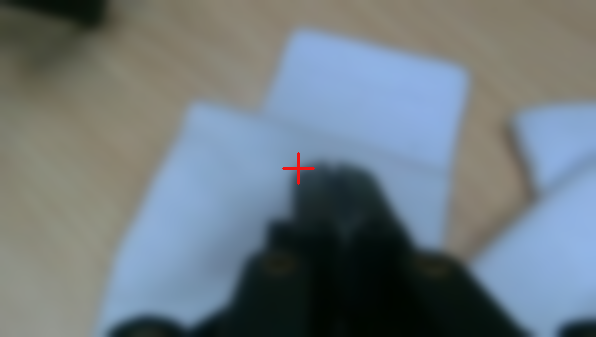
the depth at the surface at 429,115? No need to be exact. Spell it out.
six inches
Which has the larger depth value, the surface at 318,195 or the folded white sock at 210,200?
the folded white sock at 210,200
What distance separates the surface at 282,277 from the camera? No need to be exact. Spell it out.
three inches
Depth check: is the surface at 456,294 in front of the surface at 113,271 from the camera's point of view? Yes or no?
yes
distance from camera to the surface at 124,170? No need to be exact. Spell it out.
six inches
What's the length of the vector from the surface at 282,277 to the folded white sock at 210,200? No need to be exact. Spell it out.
three inches
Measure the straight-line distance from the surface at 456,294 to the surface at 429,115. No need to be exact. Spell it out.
four inches
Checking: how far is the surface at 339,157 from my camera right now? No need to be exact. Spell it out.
five inches
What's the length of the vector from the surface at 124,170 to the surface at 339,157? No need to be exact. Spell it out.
three inches
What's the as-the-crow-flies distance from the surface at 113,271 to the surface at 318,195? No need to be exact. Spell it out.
three inches
